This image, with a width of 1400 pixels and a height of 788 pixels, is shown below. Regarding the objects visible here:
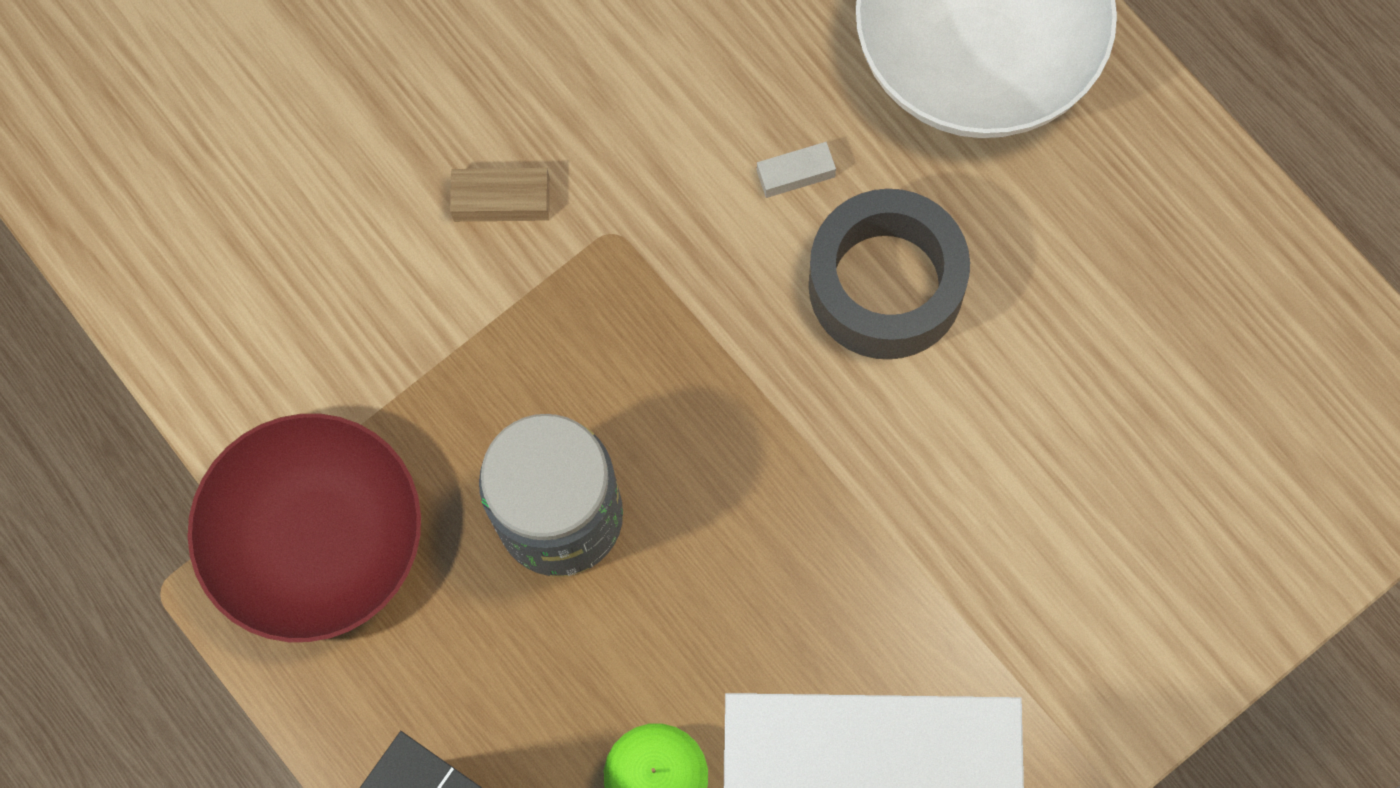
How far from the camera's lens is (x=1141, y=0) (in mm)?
2596

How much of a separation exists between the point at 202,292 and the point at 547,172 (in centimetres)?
26.6

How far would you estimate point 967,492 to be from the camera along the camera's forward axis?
149.1 cm

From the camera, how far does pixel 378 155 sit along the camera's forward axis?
1.572 metres

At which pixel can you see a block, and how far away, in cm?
[796,169], 154.3 cm

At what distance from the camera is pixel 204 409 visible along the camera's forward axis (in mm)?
1522

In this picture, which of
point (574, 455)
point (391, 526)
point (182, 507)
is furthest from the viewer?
point (182, 507)

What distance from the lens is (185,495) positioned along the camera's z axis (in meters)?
2.454

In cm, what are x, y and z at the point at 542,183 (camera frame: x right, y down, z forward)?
(-11.4, -15.3, 154.1)

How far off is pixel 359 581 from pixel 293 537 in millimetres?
58

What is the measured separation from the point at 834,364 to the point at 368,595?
36.7 cm

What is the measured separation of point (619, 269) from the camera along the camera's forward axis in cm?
154.3

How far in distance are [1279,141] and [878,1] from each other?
1.134 metres

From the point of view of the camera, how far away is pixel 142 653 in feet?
7.887

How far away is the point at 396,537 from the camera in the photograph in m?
1.476

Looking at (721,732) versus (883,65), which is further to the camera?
(883,65)

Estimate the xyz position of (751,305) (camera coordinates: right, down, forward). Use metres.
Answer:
(0.037, -0.064, 1.533)

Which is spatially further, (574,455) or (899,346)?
(899,346)
